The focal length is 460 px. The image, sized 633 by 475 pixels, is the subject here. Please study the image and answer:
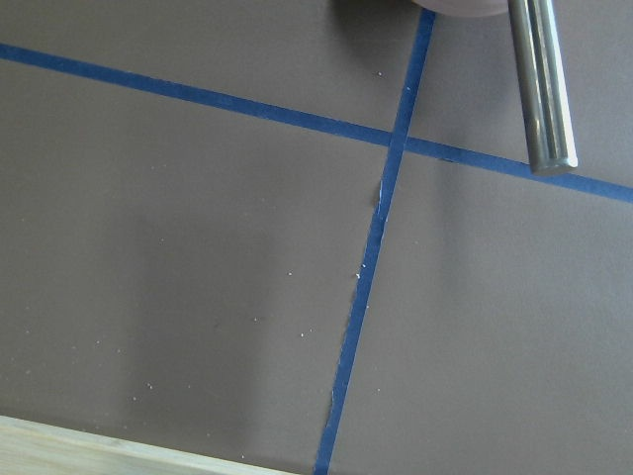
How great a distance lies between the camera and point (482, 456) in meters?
0.32

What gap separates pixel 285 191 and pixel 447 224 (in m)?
0.11

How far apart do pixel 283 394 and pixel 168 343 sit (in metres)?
0.09

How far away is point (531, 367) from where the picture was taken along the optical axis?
32.0 cm

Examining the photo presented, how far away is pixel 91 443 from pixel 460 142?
0.32 m

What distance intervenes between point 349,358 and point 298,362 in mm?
36

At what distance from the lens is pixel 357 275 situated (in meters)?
0.32

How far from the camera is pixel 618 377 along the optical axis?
321mm

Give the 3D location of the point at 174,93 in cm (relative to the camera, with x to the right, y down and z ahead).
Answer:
(-9.7, -9.6, 30.9)

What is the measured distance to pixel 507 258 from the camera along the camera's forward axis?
0.32m

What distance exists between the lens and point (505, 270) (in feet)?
1.04

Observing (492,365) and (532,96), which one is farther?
(492,365)

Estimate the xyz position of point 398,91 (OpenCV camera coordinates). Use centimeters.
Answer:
(5.5, -9.8, 31.1)

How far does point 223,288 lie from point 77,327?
0.10m

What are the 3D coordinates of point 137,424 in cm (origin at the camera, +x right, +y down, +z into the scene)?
(-12.5, 13.1, 31.9)

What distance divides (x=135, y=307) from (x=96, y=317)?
0.03 m

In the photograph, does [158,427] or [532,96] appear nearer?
[532,96]

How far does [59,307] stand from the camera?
1.036ft

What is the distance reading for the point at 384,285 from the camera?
0.32m

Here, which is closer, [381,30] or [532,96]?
[532,96]

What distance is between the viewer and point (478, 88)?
12.25 inches
